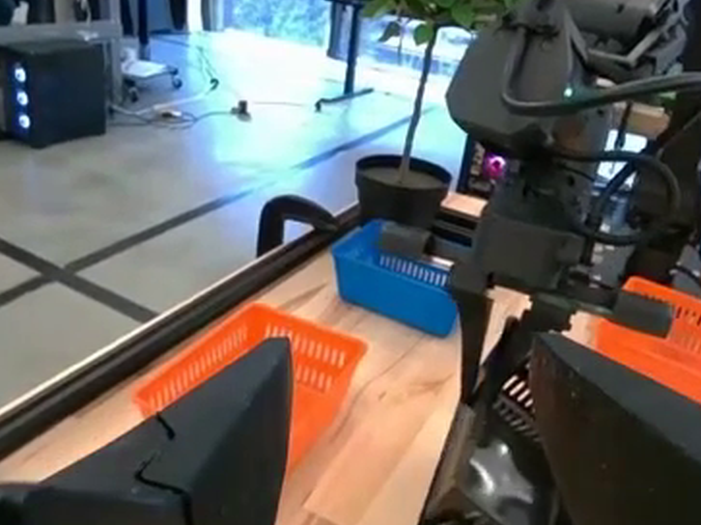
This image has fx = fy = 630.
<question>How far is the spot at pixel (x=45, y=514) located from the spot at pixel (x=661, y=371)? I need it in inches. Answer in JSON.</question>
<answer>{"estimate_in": 23.2}</answer>
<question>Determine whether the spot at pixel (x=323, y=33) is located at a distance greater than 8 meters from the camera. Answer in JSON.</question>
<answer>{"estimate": false}</answer>
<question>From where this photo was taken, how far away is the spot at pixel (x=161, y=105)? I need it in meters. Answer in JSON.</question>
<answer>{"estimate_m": 4.119}</answer>
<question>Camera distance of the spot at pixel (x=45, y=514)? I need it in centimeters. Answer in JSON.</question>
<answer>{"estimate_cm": 3.7}</answer>
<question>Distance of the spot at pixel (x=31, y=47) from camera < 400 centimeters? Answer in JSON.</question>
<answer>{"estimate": true}</answer>
